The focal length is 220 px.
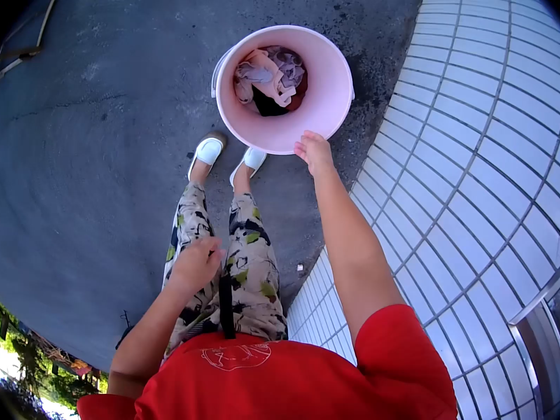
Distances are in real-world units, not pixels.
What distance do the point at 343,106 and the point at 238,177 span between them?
485 mm

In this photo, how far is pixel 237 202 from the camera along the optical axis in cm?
76.9

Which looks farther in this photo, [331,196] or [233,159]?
[233,159]

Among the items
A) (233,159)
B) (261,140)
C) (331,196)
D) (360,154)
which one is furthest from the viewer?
(360,154)

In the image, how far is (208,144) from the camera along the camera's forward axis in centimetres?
78.9

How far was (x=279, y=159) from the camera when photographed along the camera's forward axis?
94.8 centimetres

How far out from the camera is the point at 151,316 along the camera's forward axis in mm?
259

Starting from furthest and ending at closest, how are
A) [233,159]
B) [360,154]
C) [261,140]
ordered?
[360,154] → [233,159] → [261,140]

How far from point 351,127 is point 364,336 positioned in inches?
34.88

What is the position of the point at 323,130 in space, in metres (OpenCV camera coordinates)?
(0.126, -0.234, 0.597)

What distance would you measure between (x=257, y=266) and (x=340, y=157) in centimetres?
66.5

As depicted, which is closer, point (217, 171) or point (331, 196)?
point (331, 196)

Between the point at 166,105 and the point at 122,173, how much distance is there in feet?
1.288

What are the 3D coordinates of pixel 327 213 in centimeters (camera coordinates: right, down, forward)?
(8.3, 0.6, 37.9)

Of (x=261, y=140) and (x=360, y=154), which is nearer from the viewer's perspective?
(x=261, y=140)

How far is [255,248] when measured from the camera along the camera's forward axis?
0.610 m

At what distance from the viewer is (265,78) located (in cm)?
57.5

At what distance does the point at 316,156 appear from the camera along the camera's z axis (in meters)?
0.438

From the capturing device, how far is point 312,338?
1369 mm

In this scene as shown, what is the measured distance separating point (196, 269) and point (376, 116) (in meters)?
0.945

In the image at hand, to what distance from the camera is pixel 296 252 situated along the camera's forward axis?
4.361 ft

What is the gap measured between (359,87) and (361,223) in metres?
0.725

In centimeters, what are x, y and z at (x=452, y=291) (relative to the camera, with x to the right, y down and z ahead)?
(54.2, 25.2, 48.5)
